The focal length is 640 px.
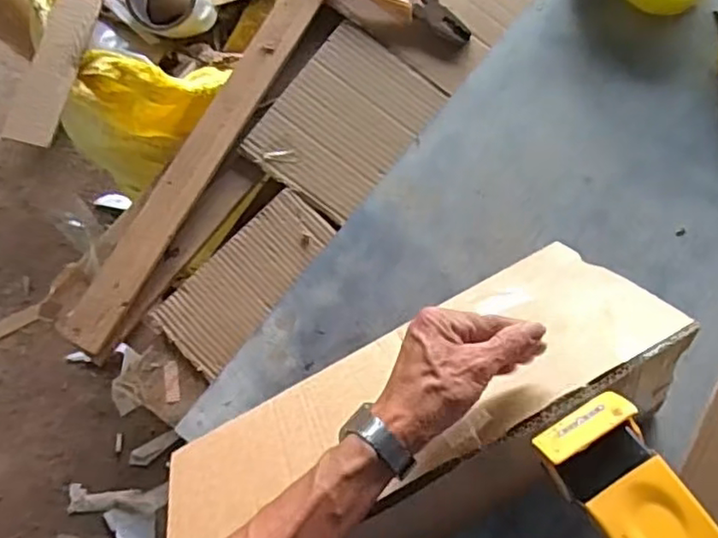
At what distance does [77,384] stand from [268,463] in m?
1.005

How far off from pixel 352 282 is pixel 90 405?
0.962 meters

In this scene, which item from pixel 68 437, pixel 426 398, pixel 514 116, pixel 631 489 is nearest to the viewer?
pixel 631 489

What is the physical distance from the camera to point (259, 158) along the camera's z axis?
2.364ft

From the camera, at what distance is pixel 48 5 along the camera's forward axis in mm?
730

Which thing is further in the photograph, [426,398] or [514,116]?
[514,116]

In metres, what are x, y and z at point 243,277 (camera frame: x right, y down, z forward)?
(-0.125, 0.008, 0.708)

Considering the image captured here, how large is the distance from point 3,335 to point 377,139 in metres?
1.145

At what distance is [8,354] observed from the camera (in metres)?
1.483

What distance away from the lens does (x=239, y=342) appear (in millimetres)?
700

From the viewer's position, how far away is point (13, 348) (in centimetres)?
148.7

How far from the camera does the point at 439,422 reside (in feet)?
1.435

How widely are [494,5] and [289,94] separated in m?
0.261

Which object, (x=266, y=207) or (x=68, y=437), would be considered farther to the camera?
(x=68, y=437)

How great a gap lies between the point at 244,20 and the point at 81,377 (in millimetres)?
976

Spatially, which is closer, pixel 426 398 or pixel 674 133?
pixel 426 398

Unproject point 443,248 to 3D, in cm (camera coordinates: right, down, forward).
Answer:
(9.5, -2.3, 71.0)

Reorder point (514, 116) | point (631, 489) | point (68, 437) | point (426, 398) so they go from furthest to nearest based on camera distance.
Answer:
point (68, 437) → point (514, 116) → point (426, 398) → point (631, 489)

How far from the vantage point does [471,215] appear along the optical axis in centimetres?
70.7

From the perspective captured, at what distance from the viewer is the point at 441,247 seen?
0.710 metres

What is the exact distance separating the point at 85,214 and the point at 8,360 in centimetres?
93.8

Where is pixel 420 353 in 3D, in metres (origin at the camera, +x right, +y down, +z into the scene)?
(0.044, 0.060, 0.454)

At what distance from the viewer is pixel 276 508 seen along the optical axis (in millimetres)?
403
